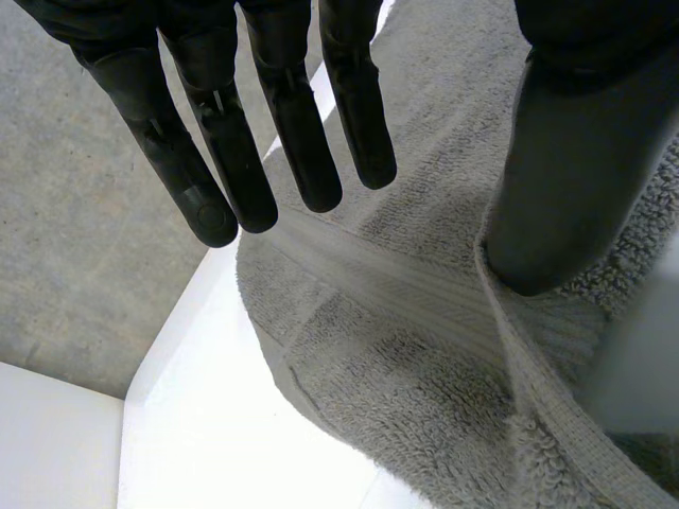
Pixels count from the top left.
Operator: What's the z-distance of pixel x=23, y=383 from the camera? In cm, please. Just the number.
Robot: 53.9
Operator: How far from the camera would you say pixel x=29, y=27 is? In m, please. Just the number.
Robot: 0.511
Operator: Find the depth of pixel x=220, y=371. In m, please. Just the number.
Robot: 0.356
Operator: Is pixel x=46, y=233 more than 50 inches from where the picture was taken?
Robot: No.
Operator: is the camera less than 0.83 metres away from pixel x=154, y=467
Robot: Yes.
